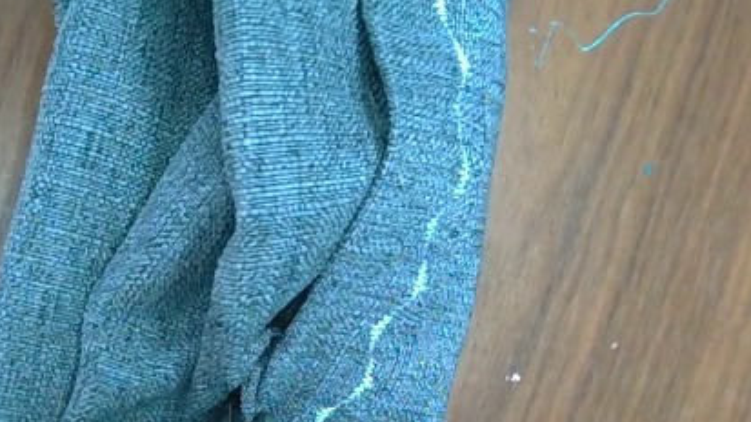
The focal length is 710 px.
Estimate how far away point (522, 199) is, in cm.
17.6
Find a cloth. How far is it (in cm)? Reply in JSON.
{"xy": [250, 213], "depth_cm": 12.8}
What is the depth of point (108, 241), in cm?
14.0
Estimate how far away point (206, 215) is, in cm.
13.3
